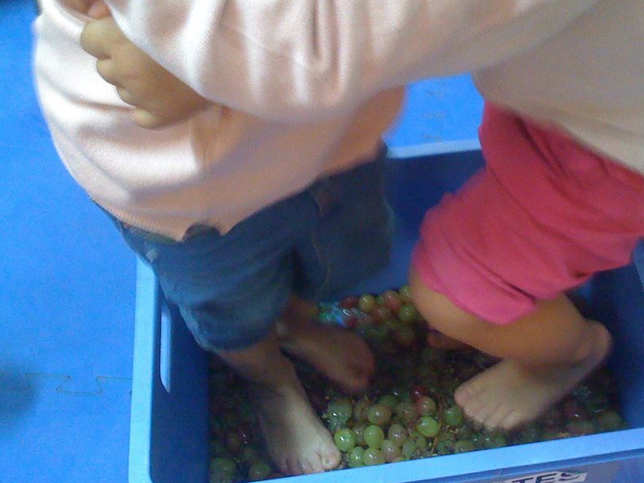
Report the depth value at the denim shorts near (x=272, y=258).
Around 1063 mm.

